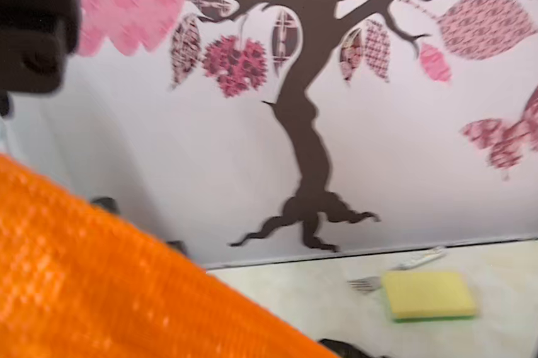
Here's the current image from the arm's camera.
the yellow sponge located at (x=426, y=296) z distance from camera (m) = 0.581
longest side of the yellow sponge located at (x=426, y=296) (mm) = 120
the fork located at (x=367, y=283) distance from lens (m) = 0.618
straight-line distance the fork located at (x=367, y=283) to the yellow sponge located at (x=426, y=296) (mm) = 86
